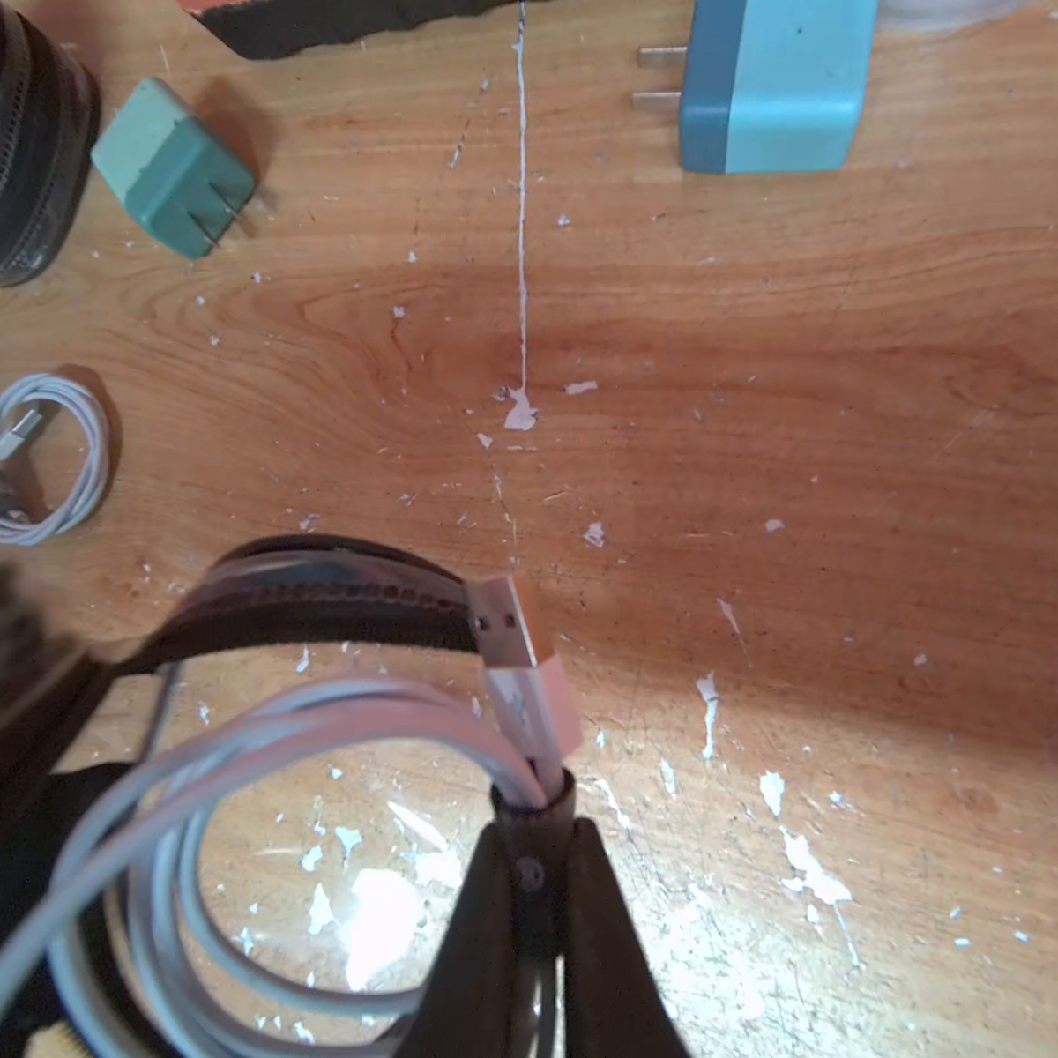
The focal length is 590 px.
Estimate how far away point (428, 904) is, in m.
0.181
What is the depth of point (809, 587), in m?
0.161
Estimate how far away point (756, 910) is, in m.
0.156
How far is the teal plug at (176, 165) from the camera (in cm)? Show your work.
Real size ~ 4.0 cm
Edges: (128, 213), (210, 132)
Size in the image = sqrt((210 - 128)**2 + (213 - 132)**2) = 115 px
Depth = focal length * real size / size in the image = 590 * 4.0 / 115 = 20.5 cm
